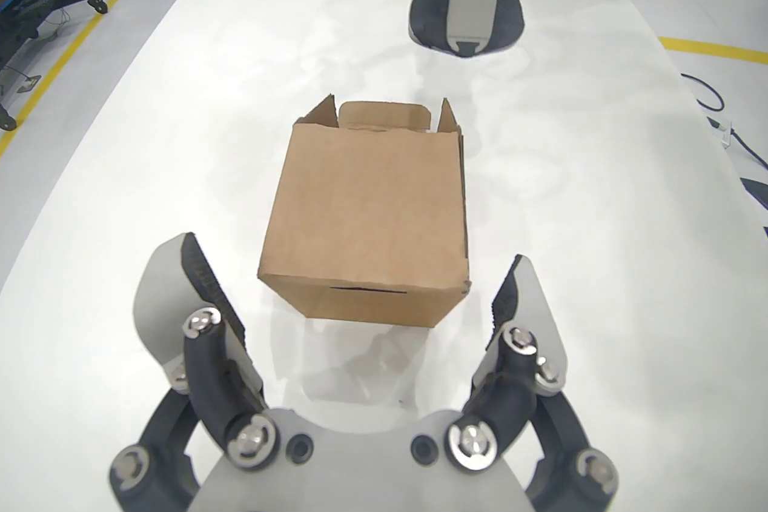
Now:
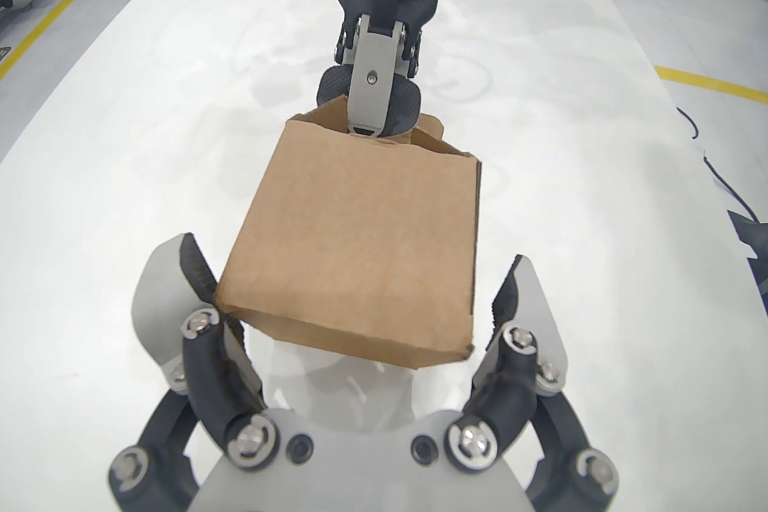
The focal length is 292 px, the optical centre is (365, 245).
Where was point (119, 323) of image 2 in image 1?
hidden
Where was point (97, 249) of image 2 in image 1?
[154, 245]
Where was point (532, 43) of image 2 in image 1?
[535, 29]
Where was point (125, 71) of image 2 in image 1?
[162, 91]
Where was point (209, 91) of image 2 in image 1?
[237, 103]
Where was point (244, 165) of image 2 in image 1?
[273, 165]
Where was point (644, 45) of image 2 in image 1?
[662, 17]
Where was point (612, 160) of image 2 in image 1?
[618, 135]
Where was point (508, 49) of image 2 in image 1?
hidden
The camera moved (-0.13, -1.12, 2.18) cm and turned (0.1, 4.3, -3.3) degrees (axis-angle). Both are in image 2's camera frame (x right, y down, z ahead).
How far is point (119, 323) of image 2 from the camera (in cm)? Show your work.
Same point in image 1: hidden, so can't triangulate
Depth ≈ 15.6 cm
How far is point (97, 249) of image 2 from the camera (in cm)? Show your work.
Same point in image 1: (154, 245)
Lens distortion: too large to triangulate
Depth ≈ 17.4 cm
